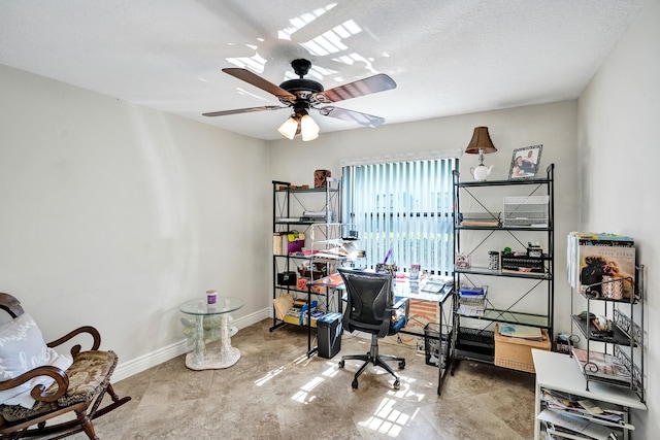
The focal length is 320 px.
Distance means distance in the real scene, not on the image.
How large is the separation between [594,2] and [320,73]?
1565 mm

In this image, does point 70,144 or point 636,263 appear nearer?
point 636,263

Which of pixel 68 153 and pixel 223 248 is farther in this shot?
pixel 223 248

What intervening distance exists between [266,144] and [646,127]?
3863 millimetres

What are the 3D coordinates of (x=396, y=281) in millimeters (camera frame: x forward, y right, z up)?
(3375, 692, -643)

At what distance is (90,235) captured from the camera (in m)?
2.71

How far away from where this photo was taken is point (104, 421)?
2291 millimetres

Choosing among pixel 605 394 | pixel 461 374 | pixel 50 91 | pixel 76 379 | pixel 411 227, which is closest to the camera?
pixel 605 394

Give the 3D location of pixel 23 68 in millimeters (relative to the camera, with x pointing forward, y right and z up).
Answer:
(2303, -2176, 1075)

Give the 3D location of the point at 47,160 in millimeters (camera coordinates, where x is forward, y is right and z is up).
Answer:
(2463, -2140, 454)

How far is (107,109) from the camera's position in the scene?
281cm

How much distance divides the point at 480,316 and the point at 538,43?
2162 millimetres

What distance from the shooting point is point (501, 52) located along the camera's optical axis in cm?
205

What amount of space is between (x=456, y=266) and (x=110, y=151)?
3.29 meters

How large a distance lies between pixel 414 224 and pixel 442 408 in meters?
1.81

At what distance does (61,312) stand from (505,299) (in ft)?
12.7

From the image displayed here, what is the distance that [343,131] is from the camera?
13.2 feet

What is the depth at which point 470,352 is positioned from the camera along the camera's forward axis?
9.65ft

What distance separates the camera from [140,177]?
3068 mm

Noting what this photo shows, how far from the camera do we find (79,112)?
104 inches

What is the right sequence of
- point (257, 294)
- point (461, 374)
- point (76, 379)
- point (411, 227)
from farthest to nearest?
1. point (257, 294)
2. point (411, 227)
3. point (461, 374)
4. point (76, 379)

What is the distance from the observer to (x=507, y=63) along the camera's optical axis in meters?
2.20

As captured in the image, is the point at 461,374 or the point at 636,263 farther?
the point at 461,374
